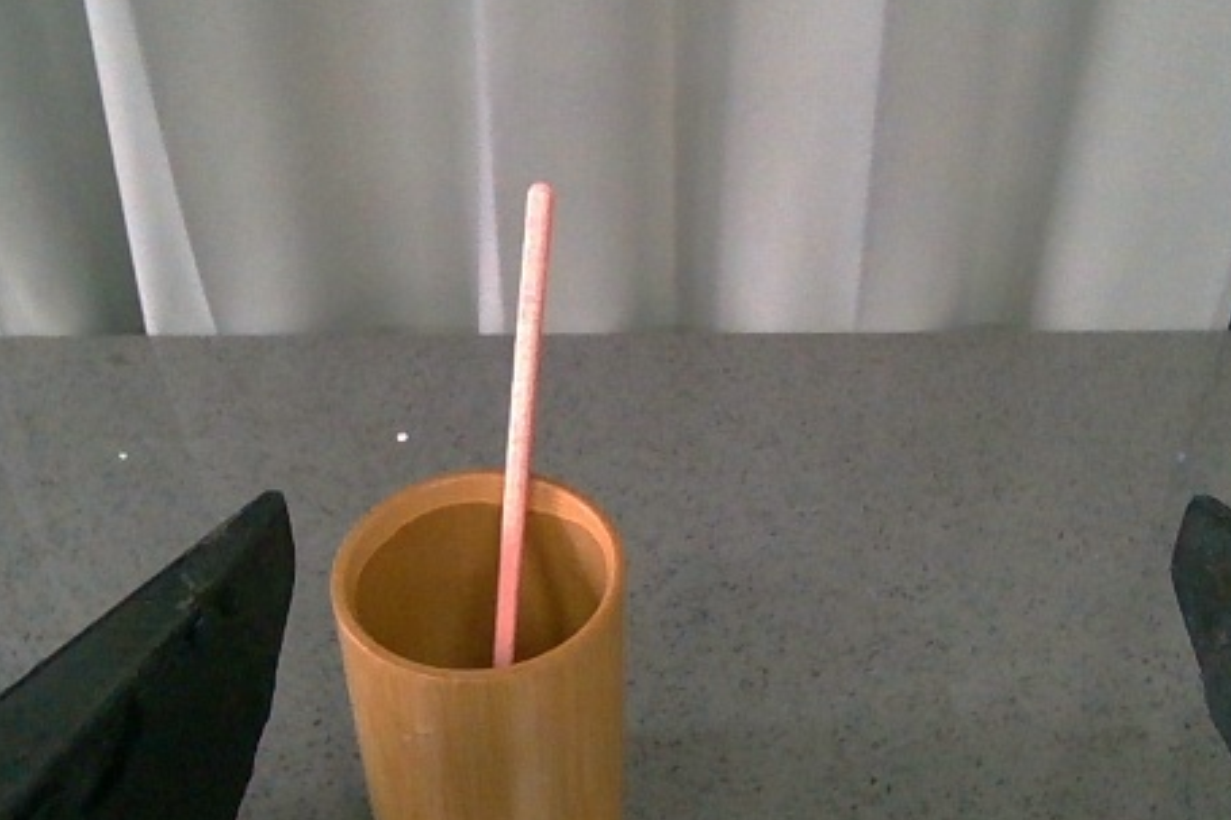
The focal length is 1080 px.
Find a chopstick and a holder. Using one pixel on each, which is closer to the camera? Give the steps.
Chopstick: at (520, 415), depth ≈ 32.5 cm
Holder: at (482, 704), depth ≈ 27.5 cm
Comparison: 27.5 < 32.5
Closer to the camera: holder
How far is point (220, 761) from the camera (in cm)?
8.6
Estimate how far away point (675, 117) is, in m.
0.606
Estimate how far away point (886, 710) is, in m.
0.416
